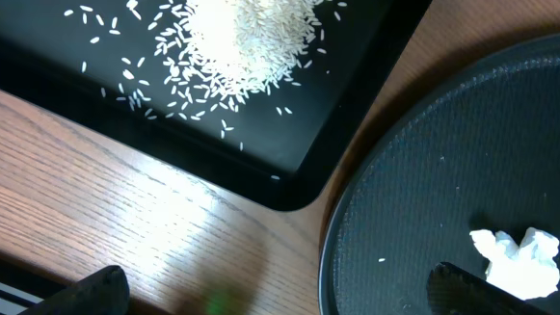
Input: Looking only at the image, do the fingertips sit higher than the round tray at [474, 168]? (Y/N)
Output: N
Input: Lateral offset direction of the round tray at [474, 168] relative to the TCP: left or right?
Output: Right
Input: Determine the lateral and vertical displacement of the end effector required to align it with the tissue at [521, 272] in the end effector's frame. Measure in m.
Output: 0.199 m right, then 0.114 m down
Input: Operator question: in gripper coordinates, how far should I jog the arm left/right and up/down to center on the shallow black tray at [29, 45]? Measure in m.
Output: 0.159 m left, then 0.056 m up
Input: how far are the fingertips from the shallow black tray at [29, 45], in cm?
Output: 22.1 cm
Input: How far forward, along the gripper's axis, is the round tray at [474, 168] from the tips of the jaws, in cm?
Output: 15.3 cm
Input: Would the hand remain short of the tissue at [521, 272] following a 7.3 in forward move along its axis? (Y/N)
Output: N
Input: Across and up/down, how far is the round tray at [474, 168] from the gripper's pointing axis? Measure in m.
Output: 0.156 m right, then 0.035 m down
